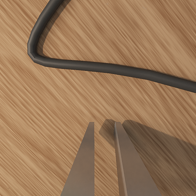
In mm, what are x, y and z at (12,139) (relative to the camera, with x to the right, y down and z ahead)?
(-80, 39, 149)

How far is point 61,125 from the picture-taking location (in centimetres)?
13.6

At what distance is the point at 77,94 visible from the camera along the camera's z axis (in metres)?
0.12

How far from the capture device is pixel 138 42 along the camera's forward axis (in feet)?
0.35

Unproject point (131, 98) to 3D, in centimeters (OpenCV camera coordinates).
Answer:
(2.4, 0.0, 11.9)

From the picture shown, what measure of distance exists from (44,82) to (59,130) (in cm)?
4.2

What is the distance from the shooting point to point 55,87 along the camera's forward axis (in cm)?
12.6

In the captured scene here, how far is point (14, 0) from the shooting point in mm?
112

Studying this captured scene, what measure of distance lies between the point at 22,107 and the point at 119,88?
0.275 ft

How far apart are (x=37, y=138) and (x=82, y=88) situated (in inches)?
2.57

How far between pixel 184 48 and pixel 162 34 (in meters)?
0.02

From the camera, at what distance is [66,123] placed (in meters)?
0.13

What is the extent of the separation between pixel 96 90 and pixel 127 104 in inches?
0.99

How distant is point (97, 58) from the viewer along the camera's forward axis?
115 millimetres

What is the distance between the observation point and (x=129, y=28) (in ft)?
0.35

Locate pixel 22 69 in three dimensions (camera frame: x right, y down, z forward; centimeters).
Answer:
(-5.9, -2.2, 12.6)

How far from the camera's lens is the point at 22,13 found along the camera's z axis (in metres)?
0.11
